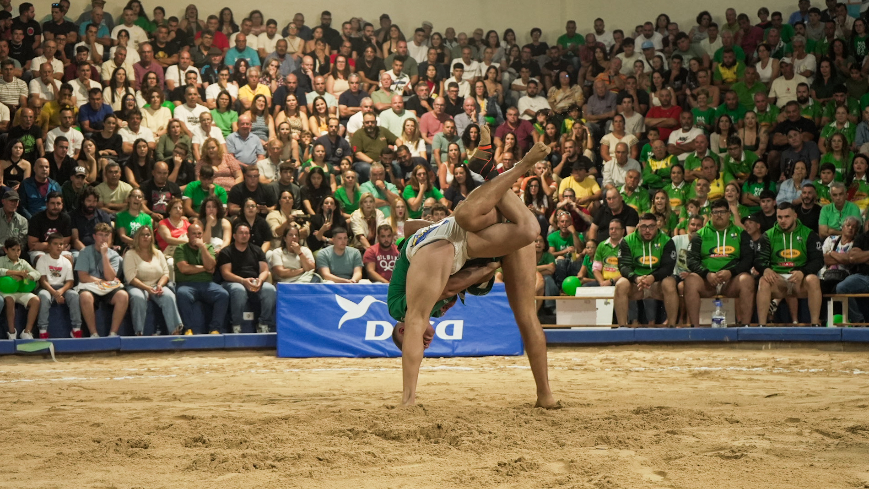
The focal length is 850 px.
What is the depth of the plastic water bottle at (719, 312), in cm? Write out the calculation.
Edge pixels: (718, 297), (718, 327)
Real span: about 37.3 cm
Span in pixels = 327 - 297 = 30 px
Depth = focal length * real span / span in pixels = 850 * 37.3 / 30 = 1056.8 cm
